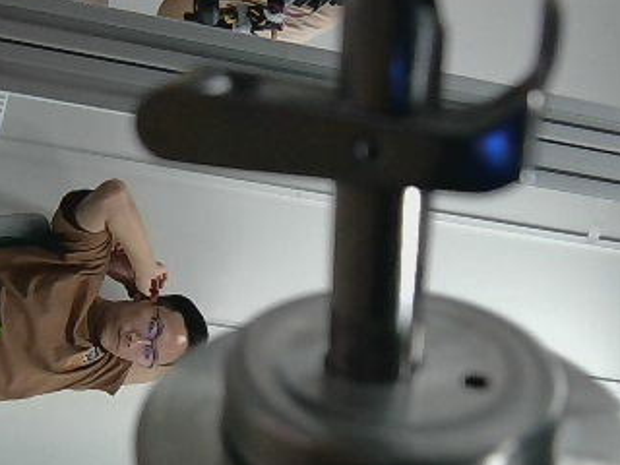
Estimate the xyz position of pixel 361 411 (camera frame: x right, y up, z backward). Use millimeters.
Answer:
(10, -33, -165)

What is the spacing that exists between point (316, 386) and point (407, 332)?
0.069 feet

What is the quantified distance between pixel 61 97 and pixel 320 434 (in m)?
0.432

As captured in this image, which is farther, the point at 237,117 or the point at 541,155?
the point at 541,155

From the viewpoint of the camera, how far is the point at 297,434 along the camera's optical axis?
0.159 metres

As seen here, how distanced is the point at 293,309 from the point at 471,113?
0.059 m

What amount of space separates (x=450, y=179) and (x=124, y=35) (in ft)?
1.365

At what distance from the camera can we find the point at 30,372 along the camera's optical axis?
2055 mm

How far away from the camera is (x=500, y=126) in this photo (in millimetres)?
173

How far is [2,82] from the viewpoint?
1.769ft

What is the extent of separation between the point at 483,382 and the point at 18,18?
17.46 inches

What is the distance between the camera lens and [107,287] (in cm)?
233.3

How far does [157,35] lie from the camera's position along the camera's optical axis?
0.551 m

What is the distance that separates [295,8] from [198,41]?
0.746 m

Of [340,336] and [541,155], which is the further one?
[541,155]

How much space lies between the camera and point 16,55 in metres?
0.538

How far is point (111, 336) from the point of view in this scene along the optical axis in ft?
7.278

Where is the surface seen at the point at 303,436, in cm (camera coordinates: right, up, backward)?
(-0.1, -3.7, -15.9)

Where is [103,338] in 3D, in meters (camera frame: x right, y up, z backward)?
(-0.519, -0.265, -2.219)

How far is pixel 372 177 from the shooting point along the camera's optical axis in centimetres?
17.1
